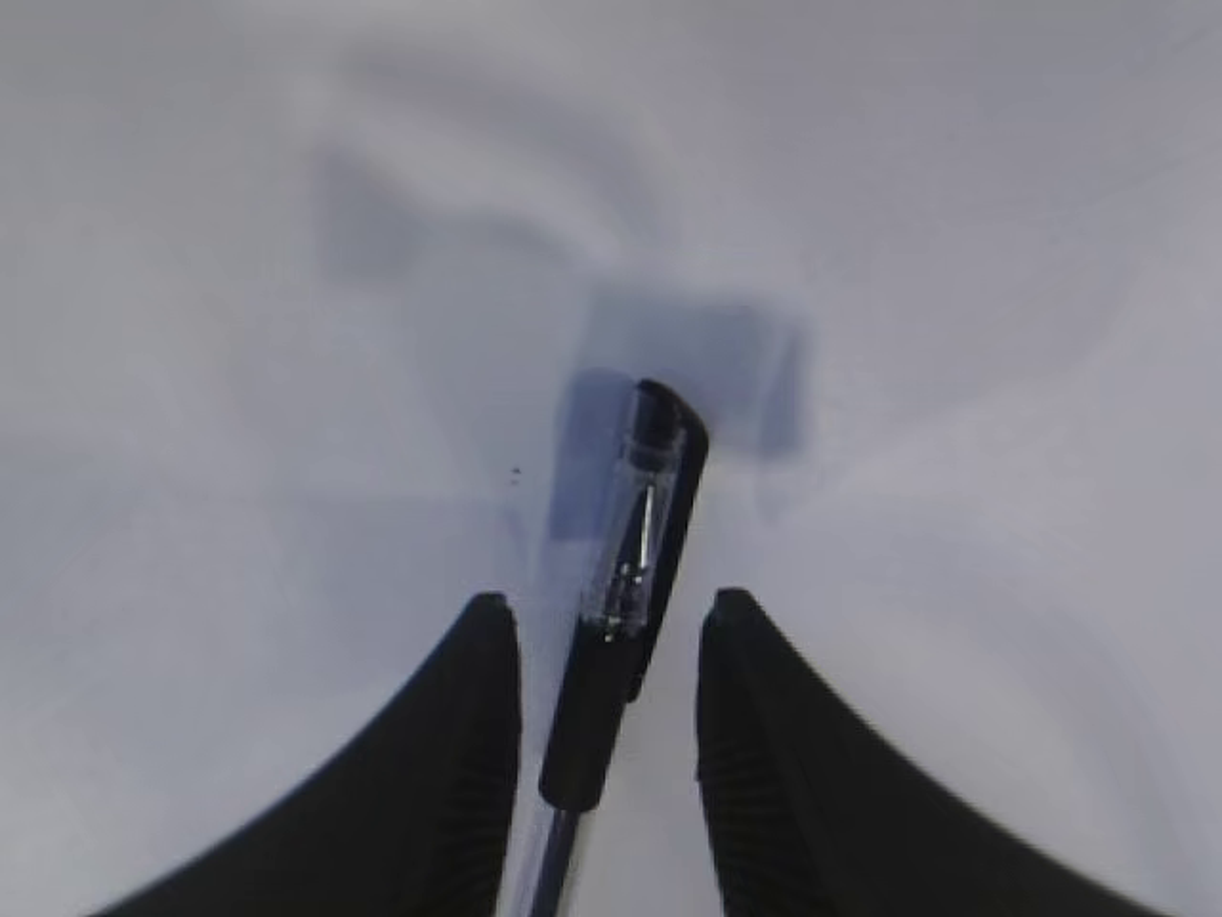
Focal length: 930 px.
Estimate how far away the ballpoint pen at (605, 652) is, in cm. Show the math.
Real size ≈ 1.2 cm
Endpoints: (571, 643), (647, 663)
Size in the image = √((647 - 571)² + (663 - 643)²) = 79 px
Depth = focal length · real size / size in the image = 930 · 1.2 / 79 = 14.1 cm
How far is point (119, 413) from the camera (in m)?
0.129
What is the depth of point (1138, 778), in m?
0.168
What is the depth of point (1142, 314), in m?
0.142
